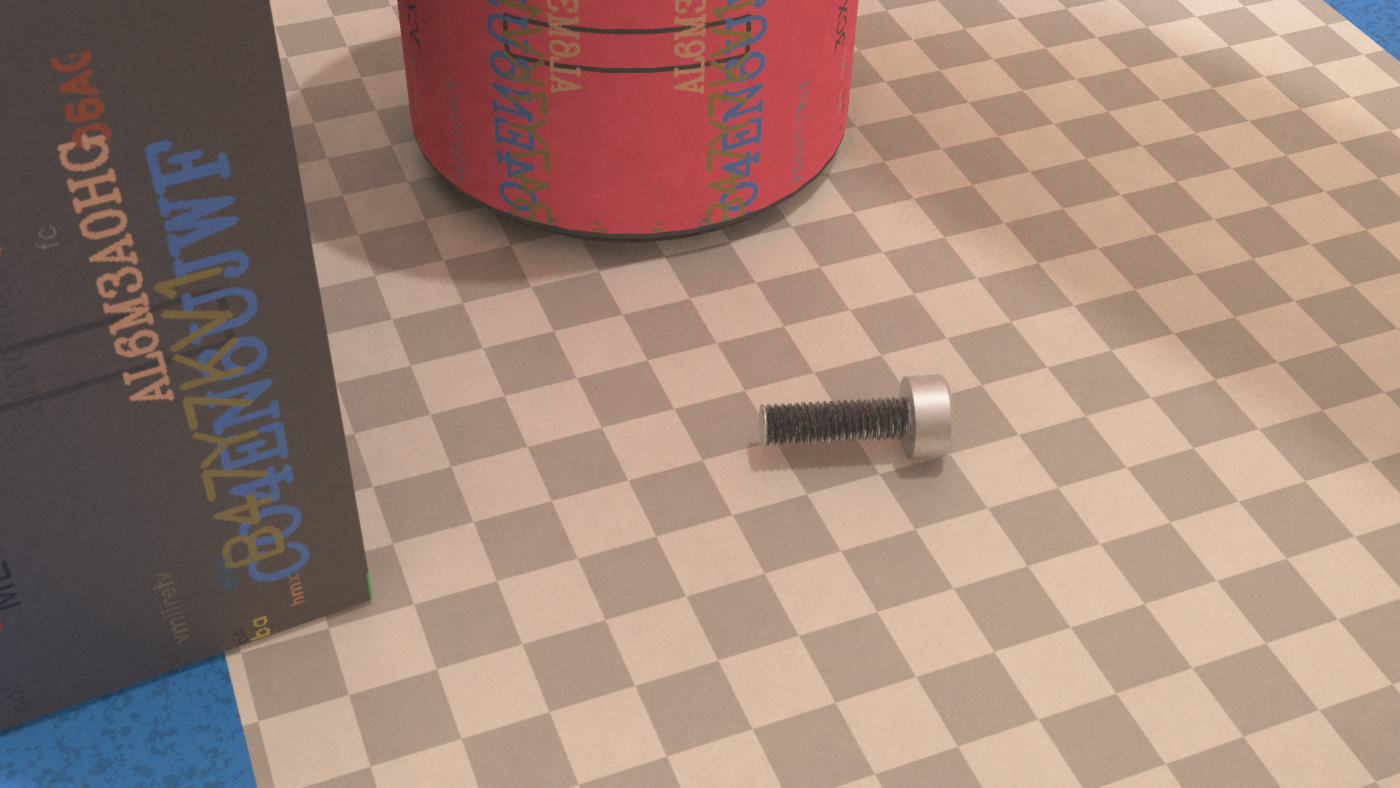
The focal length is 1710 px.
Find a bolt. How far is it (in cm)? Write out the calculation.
Location: (872, 419)
Opposite edges: (759, 425), (953, 415)
Size in the image = sqrt((953 - 759)^2 + (425 - 415)^2) = 194 px
Actual size: about 2.6 cm
Depth = focal length * actual size / size in the image = 1710 * 2.6 / 194 = 22.9 cm
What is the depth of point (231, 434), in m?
0.19
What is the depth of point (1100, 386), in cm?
24.8
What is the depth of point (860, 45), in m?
0.31
